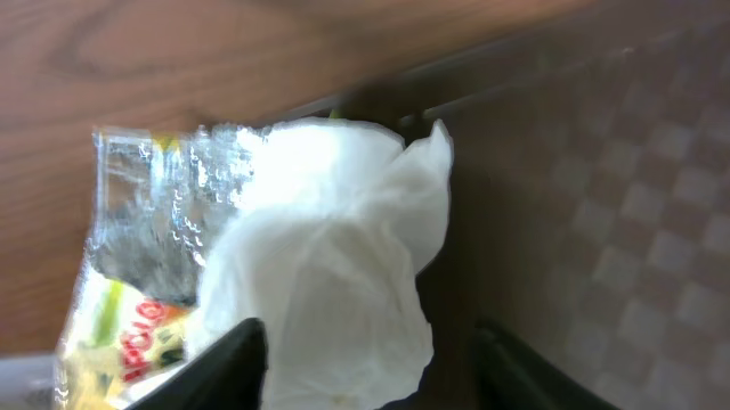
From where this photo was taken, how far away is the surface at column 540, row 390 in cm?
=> Maybe 6.0 centimetres.
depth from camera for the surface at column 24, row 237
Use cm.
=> About 17.2 centimetres from the camera.
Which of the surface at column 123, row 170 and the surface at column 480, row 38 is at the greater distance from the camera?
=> The surface at column 480, row 38 is the more distant one.
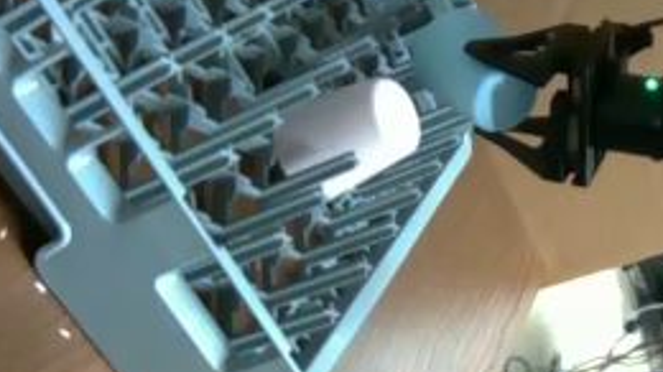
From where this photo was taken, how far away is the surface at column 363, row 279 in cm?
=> Maybe 62.8 centimetres.
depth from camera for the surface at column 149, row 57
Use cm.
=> About 55.9 centimetres from the camera.
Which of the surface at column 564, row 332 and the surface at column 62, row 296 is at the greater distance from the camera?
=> The surface at column 564, row 332 is the more distant one.
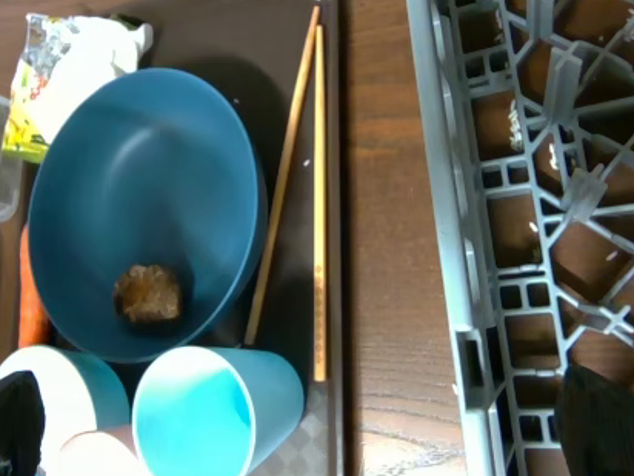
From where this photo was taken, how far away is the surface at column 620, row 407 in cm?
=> Maybe 7.3 centimetres.
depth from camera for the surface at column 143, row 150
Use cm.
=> About 39.4 centimetres from the camera.
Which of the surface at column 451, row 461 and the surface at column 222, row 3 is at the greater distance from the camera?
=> The surface at column 222, row 3 is the more distant one.
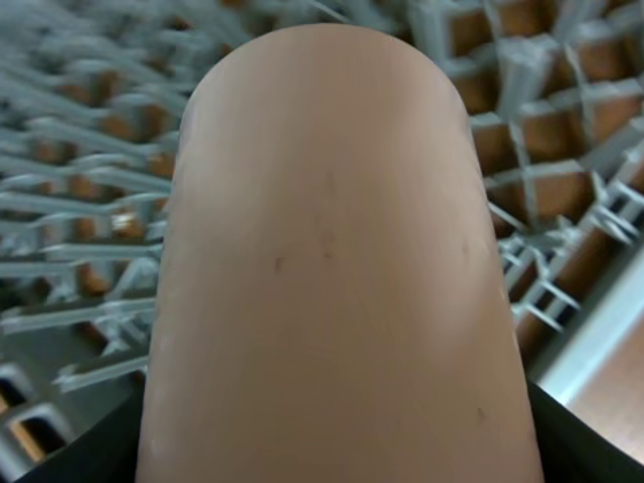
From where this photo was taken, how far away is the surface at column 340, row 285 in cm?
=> Maybe 6.1 centimetres.
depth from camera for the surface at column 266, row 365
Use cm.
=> About 5.8 centimetres from the camera.
